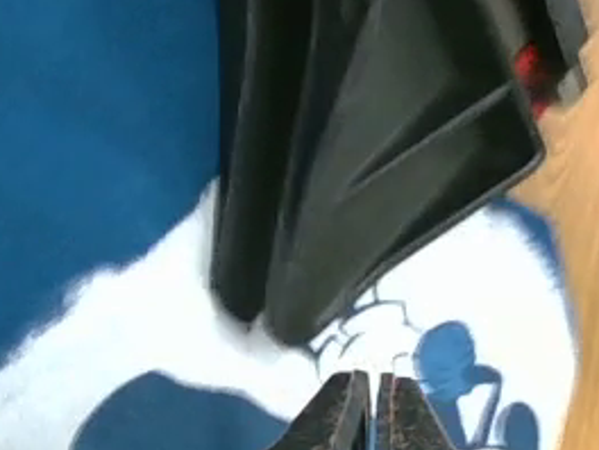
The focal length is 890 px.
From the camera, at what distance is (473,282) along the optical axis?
10.26 inches

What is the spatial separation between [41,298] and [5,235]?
0.049 ft

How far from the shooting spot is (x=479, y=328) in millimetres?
258

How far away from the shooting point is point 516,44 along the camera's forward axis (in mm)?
205

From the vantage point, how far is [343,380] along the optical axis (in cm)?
13.7

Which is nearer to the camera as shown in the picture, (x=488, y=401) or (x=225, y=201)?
(x=225, y=201)

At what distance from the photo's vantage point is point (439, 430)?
0.110m

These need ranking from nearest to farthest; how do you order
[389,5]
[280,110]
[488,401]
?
[389,5]
[280,110]
[488,401]

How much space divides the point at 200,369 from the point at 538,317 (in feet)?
0.395

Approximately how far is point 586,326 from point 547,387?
3.79 inches

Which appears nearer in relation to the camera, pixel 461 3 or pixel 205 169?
pixel 461 3

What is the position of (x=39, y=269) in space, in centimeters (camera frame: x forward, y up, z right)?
(19.3, -1.0, -5.4)

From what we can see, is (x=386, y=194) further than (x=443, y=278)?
No

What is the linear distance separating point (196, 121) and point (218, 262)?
1.46 inches

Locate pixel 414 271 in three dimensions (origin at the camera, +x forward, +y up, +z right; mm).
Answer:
(250, -13, 33)

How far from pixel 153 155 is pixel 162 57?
0.027 m

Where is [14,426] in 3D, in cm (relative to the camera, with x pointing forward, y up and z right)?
(17.8, -4.0, -5.5)

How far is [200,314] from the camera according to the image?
210 mm

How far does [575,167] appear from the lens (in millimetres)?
385

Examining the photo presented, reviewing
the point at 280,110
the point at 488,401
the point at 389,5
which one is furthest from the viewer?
the point at 488,401

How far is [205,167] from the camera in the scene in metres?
0.225

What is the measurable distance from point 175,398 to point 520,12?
0.389 feet

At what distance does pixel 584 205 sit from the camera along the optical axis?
1.251 ft
